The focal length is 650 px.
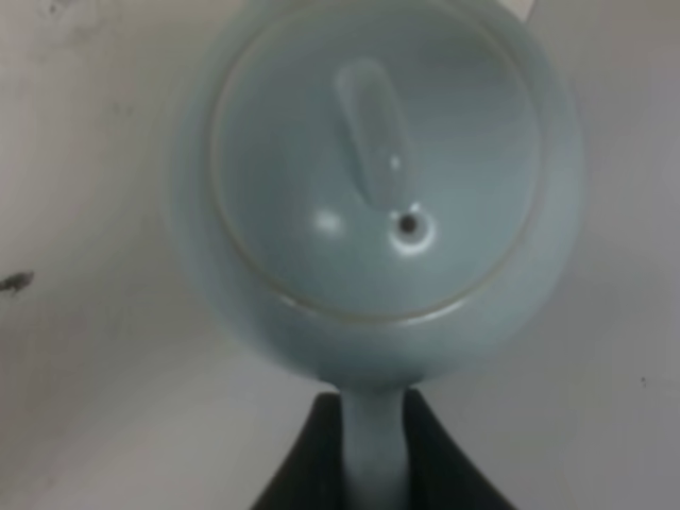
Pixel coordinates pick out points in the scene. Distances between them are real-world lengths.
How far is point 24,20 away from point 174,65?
0.139 ft

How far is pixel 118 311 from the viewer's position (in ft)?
0.726

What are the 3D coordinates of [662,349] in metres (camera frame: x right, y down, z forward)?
(0.141, 0.041, 0.289)

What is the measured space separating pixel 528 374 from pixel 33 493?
21.5cm

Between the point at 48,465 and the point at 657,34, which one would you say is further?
the point at 657,34

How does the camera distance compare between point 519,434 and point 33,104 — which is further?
point 519,434

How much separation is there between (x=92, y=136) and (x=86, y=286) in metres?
0.051

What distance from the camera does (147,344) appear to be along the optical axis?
23.8cm

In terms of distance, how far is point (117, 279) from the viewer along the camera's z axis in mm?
214

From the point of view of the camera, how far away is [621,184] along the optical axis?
0.970 ft

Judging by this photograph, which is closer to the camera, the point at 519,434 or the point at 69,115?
the point at 69,115

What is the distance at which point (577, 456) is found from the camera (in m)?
0.308

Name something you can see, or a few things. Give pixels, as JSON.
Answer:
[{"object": "round lid", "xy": [371, 158]}]

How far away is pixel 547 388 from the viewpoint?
0.306m

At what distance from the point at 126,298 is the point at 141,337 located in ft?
0.066

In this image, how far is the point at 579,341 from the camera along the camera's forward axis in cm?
30.2

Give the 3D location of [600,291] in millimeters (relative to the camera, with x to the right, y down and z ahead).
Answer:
(118, 16, 299)

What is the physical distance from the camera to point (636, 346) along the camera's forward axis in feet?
0.965
